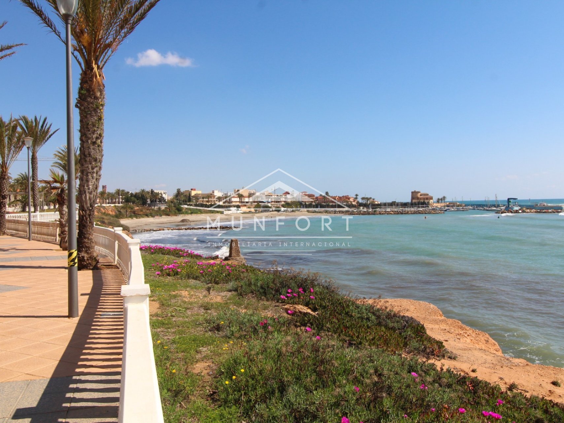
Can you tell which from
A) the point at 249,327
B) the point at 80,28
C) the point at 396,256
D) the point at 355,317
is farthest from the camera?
the point at 396,256

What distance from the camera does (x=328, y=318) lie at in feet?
21.7

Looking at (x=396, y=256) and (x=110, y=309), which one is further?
(x=396, y=256)

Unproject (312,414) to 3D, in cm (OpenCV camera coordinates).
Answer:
(26, 179, 322)

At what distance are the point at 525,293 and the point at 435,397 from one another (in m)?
14.3

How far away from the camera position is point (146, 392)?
192 centimetres

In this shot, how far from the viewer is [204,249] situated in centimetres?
2793

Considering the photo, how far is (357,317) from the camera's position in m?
7.26

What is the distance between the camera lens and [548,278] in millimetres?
18580

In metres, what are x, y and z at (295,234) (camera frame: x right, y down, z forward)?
(1.61, 2.88, 44.67)

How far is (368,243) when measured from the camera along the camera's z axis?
35.0 meters

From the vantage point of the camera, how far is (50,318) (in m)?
5.68

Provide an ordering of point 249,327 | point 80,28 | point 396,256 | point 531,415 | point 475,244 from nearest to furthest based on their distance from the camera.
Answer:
point 531,415, point 249,327, point 80,28, point 396,256, point 475,244

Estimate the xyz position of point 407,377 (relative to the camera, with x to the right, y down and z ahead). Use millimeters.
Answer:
(1523, 2008, 4418)

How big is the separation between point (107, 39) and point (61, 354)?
348 inches

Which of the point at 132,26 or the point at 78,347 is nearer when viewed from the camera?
the point at 78,347

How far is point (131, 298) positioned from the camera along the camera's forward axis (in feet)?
8.92

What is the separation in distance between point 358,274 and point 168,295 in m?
12.7

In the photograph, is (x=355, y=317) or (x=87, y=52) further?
(x=87, y=52)

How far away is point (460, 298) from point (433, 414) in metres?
12.0

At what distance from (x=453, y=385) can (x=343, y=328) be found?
189 centimetres

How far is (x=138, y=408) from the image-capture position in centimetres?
183

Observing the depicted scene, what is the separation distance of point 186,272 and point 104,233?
3.27 m
